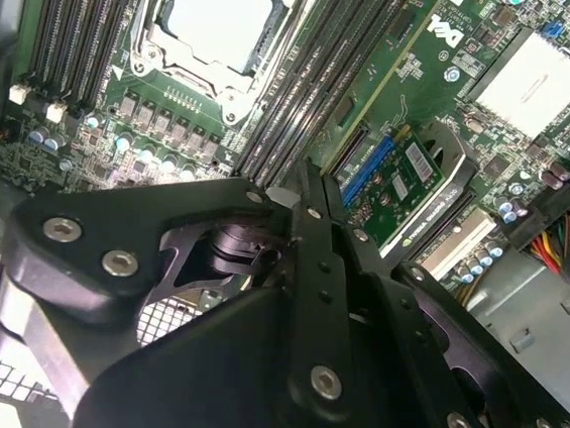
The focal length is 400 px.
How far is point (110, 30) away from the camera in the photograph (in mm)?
204

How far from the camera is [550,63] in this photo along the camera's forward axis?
19.7cm

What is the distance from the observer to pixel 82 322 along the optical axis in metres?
0.069

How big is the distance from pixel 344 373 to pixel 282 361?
0.42 inches

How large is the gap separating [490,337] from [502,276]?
19.0cm

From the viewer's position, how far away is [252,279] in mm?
118

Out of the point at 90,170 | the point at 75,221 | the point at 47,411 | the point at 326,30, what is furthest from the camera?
the point at 90,170

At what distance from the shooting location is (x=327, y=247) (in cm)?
11.2

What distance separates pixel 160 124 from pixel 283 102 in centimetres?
7.2

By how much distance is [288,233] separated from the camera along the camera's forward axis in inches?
4.81

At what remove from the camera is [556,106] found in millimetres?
208

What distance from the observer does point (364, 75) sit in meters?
0.212

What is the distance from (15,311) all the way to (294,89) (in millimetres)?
179

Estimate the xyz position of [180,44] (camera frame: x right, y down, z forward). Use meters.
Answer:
(-0.054, -0.087, 0.204)

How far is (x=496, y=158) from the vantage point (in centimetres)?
23.9

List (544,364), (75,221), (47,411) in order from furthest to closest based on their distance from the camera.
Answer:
1. (544,364)
2. (47,411)
3. (75,221)

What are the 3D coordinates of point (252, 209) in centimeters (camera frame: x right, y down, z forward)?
(-0.9, -0.1, 11.3)

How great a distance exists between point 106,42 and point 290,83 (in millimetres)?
99

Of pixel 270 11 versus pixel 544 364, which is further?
pixel 544 364

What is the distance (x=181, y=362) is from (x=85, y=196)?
0.042m

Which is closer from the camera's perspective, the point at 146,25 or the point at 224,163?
the point at 146,25

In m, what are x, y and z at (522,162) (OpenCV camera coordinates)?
(0.144, -0.032, 0.240)

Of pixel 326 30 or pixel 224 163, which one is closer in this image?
pixel 326 30
